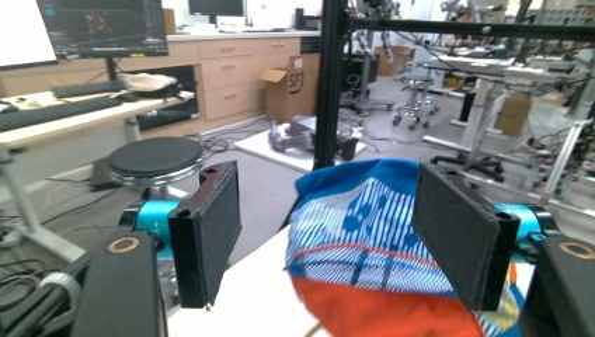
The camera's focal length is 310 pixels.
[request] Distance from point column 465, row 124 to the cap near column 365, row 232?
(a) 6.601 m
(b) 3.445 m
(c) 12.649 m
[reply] b
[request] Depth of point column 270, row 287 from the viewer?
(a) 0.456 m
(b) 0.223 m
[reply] a
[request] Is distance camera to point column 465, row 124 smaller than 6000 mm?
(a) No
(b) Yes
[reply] b
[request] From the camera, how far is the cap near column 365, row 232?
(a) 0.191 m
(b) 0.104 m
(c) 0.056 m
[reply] a
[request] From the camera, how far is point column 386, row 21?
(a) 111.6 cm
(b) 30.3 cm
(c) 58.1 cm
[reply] a
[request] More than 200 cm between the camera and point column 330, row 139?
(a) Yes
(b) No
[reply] b
